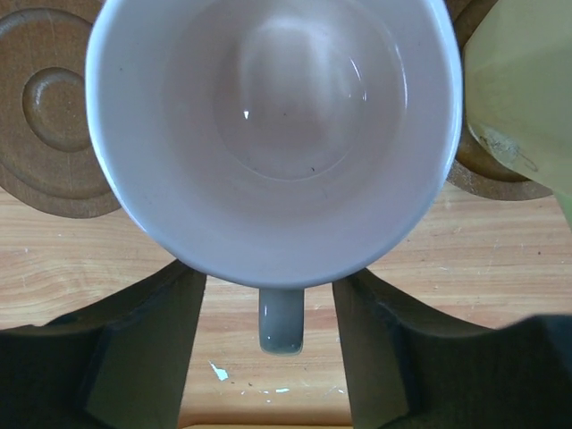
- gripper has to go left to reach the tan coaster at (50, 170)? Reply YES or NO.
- YES
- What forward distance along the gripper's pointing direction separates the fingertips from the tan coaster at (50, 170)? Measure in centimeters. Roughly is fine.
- 5 cm
